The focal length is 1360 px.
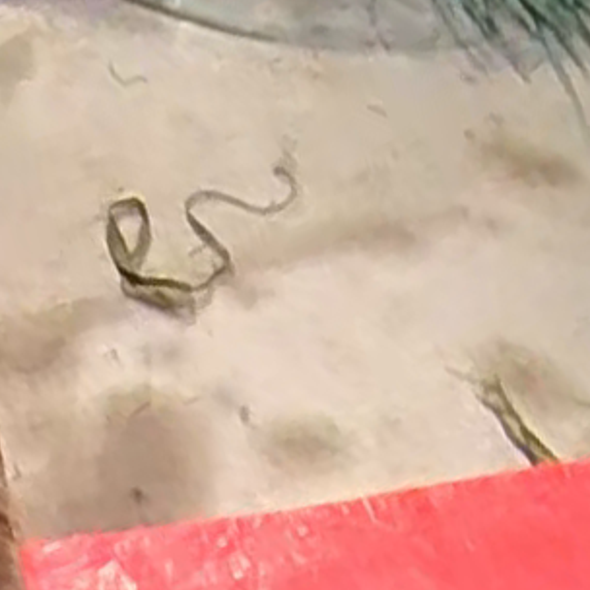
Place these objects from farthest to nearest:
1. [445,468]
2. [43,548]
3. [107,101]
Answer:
[107,101] > [445,468] > [43,548]

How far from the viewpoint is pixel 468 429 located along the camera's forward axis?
2.971 feet

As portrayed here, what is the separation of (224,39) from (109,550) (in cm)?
59.0

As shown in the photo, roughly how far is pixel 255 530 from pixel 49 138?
41.3cm

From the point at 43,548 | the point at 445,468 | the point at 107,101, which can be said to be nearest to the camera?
the point at 43,548

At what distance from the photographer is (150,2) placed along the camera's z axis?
127.0 cm

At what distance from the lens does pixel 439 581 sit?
2.671ft

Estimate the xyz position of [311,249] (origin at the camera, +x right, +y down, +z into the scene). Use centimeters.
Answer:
(1.2, -3.5, 104.3)

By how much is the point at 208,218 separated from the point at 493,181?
0.239m

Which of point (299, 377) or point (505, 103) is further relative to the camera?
point (505, 103)

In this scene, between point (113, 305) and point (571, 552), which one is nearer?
point (571, 552)

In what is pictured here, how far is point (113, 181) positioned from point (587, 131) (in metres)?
0.411

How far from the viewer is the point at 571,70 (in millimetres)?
1248

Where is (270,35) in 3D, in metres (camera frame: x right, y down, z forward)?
(-0.023, -0.239, 1.265)

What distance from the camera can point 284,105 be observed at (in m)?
1.157

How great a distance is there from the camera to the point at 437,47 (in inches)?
48.42

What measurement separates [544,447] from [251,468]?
0.626ft

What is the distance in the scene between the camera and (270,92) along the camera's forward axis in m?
1.165

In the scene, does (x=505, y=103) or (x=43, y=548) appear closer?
(x=43, y=548)

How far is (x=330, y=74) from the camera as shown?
3.946 ft

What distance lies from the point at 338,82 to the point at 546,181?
202mm

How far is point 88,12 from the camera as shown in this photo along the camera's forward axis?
4.092ft

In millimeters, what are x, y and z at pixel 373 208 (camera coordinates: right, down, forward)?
(60, -67, 1075)
